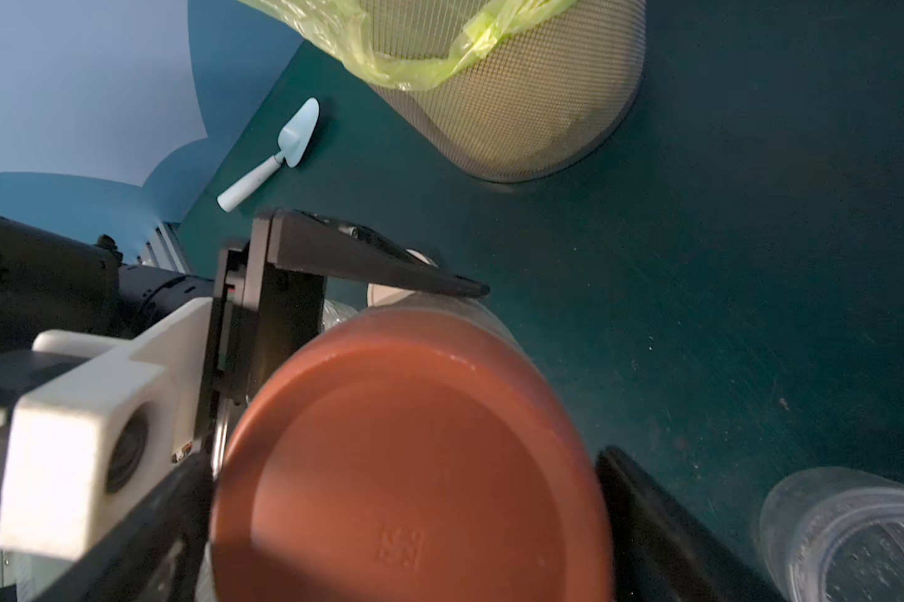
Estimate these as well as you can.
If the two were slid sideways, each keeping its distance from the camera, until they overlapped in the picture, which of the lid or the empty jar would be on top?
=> The lid.
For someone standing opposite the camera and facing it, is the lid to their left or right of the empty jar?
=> Right.
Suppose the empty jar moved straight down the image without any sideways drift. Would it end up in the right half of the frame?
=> Yes.
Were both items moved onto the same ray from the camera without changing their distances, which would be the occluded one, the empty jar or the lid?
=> The empty jar.
